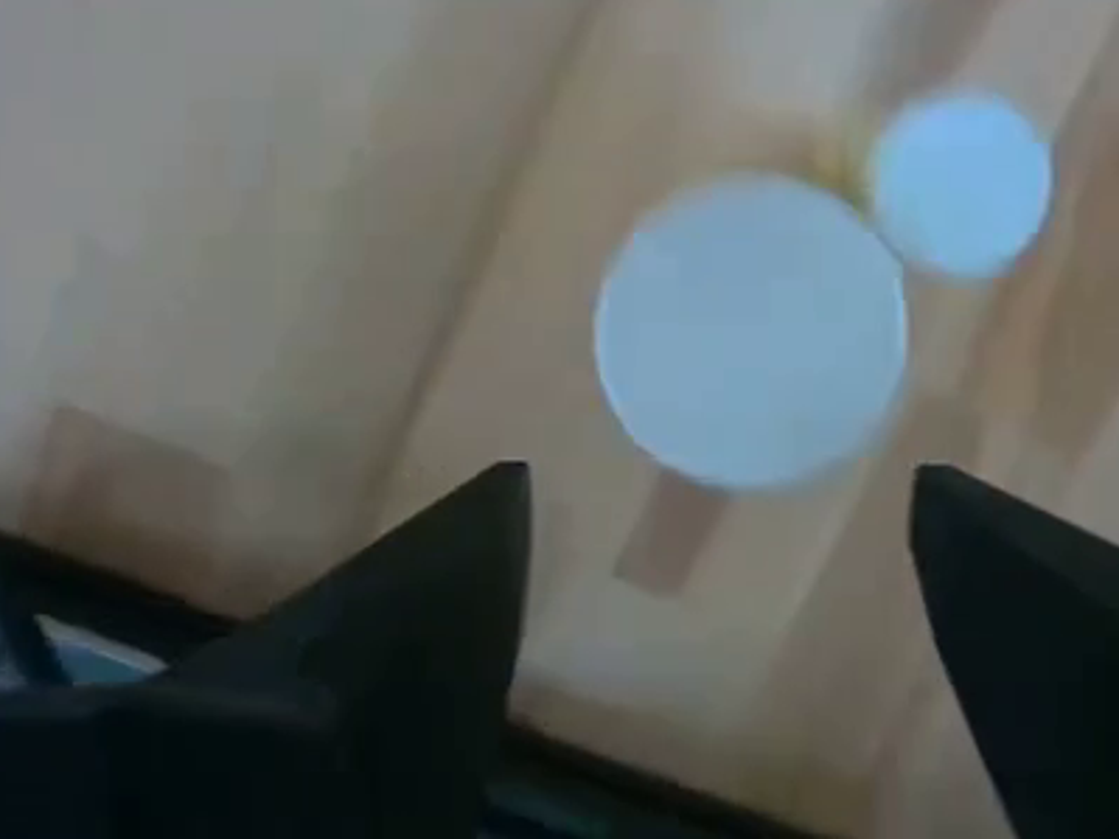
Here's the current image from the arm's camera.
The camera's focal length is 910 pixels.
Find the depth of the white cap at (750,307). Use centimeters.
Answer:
12.5
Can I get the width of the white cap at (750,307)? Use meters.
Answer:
0.043
